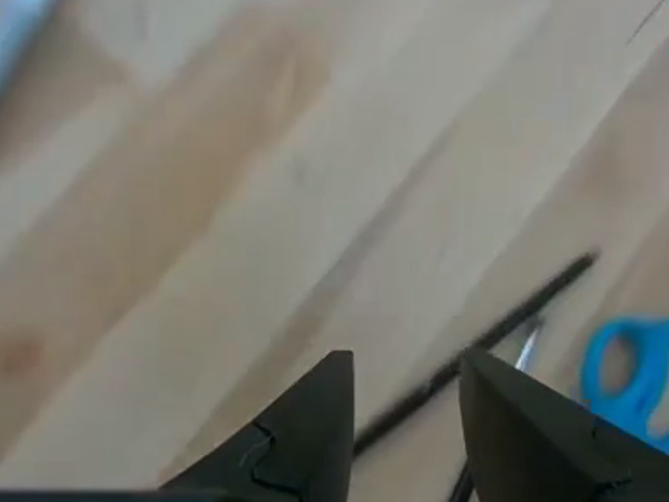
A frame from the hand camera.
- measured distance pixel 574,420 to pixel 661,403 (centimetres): 18
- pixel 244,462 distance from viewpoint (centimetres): 6
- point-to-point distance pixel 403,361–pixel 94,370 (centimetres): 11
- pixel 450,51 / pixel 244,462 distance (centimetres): 19
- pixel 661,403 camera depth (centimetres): 22
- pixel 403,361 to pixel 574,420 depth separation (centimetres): 14
